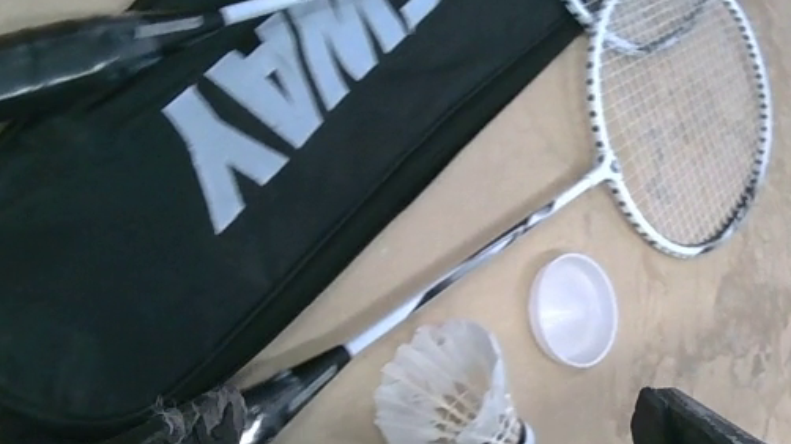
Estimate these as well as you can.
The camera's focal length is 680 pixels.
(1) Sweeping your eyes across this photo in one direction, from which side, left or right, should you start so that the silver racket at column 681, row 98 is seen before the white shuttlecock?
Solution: right
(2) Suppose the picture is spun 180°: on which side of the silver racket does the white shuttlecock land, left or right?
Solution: right
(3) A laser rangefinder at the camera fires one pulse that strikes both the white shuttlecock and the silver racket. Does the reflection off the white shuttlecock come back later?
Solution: no
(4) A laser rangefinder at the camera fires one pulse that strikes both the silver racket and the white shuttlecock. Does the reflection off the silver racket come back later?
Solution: yes
